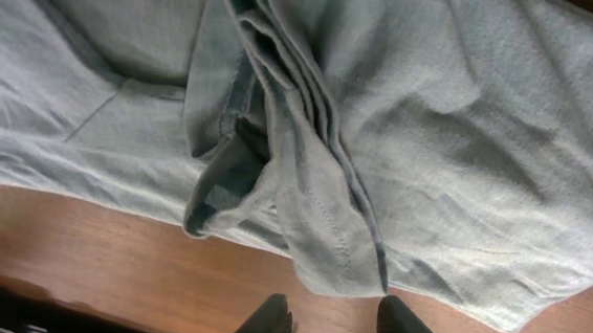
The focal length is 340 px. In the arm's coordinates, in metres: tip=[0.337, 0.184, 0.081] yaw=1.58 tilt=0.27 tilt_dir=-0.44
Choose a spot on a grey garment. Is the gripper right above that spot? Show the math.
Grey garment: at (426, 136)
Spot straight below the gripper: (349, 192)
Gap right in the image ≈ 0.027 m
Gap up in the image ≈ 0.024 m
Image right, in the arm's axes = (cos(yaw), sin(yaw)) = (cos(1.58), sin(1.58)) = (-0.009, 1.000)
Image up, in the arm's axes = (-sin(yaw), cos(yaw)) = (-1.000, -0.009)
Move = gap right · image right + gap up · image up = 0.027 · (-0.009, 1.000) + 0.024 · (-1.000, -0.009) = (-0.024, 0.027) m
New position = tip + move = (0.337, 0.184) + (-0.024, 0.027) = (0.313, 0.211) m
Distance to move = √((-0.024)² + 0.027²) = 0.036 m
Lined up (within 0.02 m)? 0.036 ≥ 0.02, so no
